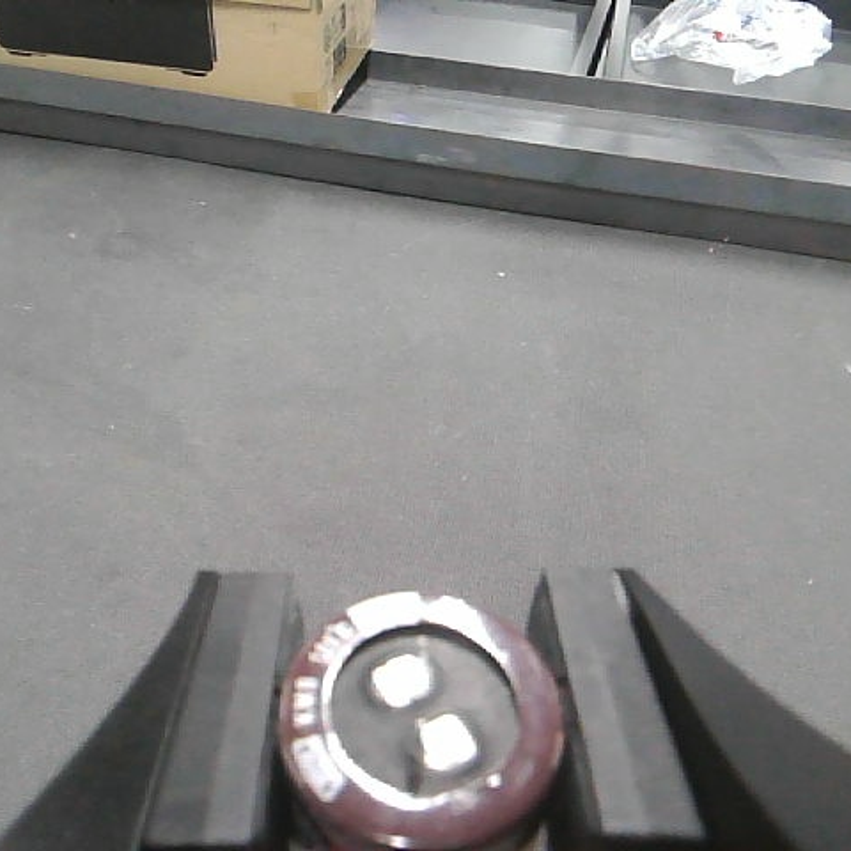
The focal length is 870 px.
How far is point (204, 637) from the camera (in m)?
0.10
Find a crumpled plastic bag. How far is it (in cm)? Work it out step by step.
Position in the image: (733, 32)
Edge pixels: (632, 42), (830, 42)
Apparent size = 830 - 632 = 198 px
Actual size ≈ 32.1 cm
Depth = focal length · actual size / apparent size = 870 · 32.1 / 198 = 141.0 cm
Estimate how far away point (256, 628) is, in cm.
10.0
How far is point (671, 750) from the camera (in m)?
0.09
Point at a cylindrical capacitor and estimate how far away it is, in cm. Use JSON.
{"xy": [419, 718], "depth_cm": 8.9}
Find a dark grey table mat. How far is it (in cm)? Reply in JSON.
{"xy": [382, 355], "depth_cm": 71.5}
